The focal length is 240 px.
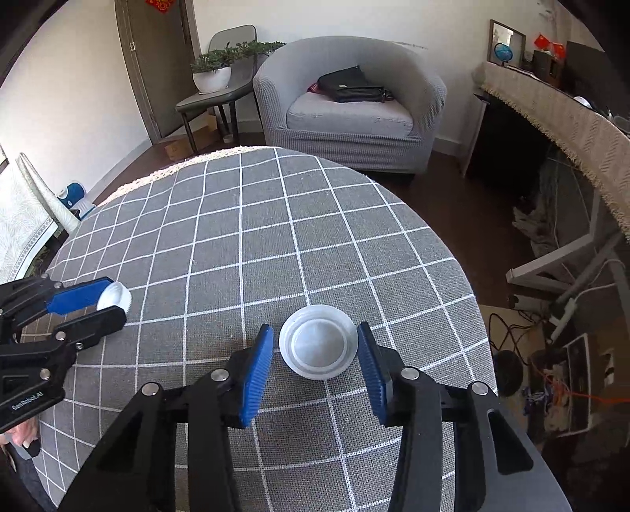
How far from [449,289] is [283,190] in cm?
16.0

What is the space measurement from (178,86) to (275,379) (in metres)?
2.814

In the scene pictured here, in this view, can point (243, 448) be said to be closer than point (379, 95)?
Yes

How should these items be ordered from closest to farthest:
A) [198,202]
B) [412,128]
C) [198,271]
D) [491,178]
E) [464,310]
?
[464,310] → [198,271] → [198,202] → [412,128] → [491,178]

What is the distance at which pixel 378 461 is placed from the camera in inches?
3.41

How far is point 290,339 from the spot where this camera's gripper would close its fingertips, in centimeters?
1.6

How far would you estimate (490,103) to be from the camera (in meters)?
0.730

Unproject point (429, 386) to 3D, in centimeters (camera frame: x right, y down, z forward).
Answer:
(3.8, 4.0, 6.7)

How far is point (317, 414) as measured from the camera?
0.343 ft

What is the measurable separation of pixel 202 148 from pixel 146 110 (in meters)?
0.995

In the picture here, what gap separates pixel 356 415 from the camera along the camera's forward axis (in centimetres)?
10.3

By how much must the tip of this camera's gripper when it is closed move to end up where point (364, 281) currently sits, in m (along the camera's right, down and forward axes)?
(0.030, -0.027, 0.022)

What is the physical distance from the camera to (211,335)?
0.133 meters

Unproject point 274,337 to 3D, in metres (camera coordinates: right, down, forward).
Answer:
(-0.022, 0.040, 0.131)

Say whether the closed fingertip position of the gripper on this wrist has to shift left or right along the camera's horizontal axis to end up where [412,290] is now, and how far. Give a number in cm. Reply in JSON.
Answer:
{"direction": "right", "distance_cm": 6.1}

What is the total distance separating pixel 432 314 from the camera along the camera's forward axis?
133 mm

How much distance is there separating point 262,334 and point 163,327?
82mm

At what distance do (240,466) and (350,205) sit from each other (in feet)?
0.649

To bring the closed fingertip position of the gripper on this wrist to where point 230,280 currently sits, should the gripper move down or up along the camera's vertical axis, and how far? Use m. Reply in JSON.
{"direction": "up", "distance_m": 0.027}

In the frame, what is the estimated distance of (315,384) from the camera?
4.52 inches

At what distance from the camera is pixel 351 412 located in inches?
4.12

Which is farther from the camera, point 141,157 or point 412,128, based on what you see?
point 141,157

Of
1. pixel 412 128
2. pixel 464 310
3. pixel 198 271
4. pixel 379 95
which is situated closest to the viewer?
pixel 464 310

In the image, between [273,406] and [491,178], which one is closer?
[273,406]

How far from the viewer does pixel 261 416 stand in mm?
105

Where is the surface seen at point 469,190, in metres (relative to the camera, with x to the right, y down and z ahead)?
(0.811, -0.392, 1.034)

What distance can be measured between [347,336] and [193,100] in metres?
1.426
